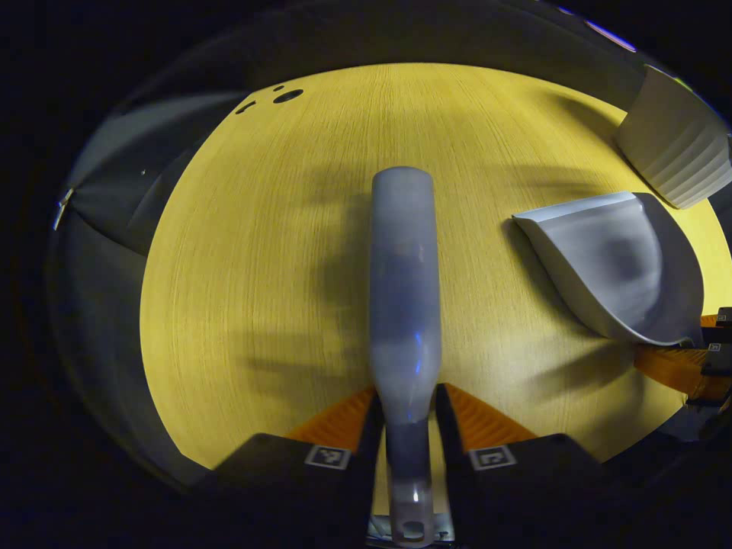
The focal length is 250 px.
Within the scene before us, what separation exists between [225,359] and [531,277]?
28.0 cm

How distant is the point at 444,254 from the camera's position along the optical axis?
17.9cm

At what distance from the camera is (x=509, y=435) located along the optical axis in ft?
0.209

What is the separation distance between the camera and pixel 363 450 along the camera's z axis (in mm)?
70

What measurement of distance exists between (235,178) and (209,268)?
126 mm

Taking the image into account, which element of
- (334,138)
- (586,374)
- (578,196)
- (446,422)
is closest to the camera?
(446,422)

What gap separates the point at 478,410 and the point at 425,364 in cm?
3.8

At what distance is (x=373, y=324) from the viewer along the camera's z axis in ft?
0.383

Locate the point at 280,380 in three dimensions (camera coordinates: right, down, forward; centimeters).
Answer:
(-7.3, 9.5, 17.5)

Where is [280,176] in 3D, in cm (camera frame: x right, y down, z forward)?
(-9.5, -11.7, 23.1)

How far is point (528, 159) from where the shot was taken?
0.632 ft

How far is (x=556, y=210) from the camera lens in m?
0.163

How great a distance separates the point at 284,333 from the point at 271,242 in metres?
0.092

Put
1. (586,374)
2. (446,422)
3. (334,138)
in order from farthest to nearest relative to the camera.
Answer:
(334,138) > (586,374) > (446,422)

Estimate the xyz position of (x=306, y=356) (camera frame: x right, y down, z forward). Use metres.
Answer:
(-0.048, 0.071, 0.176)

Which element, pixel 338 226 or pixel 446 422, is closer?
pixel 446 422

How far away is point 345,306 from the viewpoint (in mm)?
182

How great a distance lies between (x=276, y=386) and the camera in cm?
17.4

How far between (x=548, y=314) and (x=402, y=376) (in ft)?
0.439

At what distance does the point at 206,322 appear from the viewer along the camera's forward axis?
203 mm

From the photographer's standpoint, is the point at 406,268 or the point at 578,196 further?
the point at 578,196

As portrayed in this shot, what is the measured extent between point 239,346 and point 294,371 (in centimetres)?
6.1
